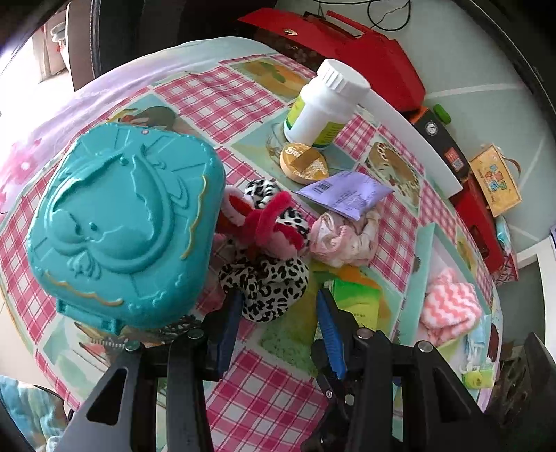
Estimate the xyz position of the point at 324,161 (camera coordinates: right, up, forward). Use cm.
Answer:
(4.9, 8.0, 20.7)

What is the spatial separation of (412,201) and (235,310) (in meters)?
0.297

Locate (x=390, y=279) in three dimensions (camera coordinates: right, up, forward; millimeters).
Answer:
(120, -42, 200)

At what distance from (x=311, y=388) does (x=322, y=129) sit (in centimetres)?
23.2

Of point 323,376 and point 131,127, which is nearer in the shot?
point 131,127

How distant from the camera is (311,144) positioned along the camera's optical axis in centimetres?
20.8

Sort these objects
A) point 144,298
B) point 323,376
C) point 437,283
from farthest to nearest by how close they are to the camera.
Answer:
point 437,283
point 323,376
point 144,298

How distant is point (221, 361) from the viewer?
65mm

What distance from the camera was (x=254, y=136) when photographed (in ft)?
0.672

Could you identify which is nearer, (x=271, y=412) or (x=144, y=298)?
(x=144, y=298)

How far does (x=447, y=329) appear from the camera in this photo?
0.172 meters

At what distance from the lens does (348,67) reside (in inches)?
5.94

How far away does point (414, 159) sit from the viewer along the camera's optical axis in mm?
327

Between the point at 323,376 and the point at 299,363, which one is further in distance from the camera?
the point at 299,363

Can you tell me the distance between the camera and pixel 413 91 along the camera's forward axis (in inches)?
12.18

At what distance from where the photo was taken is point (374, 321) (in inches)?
5.74

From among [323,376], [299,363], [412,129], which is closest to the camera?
[323,376]

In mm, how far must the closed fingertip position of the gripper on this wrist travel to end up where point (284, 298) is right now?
8

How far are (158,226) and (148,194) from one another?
0.48 inches

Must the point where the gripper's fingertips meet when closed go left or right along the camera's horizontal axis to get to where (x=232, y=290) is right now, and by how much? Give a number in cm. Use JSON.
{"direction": "left", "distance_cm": 2.4}

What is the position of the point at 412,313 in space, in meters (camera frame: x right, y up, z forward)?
(0.133, -0.073, 0.170)

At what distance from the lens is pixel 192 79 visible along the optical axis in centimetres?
19.9

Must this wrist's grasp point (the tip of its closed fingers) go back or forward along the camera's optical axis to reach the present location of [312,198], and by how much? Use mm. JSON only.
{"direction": "forward", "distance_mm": 42}

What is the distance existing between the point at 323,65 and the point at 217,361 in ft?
0.719

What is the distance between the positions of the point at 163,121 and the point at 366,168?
249mm

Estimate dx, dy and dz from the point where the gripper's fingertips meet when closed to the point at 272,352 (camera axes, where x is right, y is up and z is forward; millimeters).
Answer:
(-3, -47, 8)

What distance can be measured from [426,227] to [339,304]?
7.32 inches
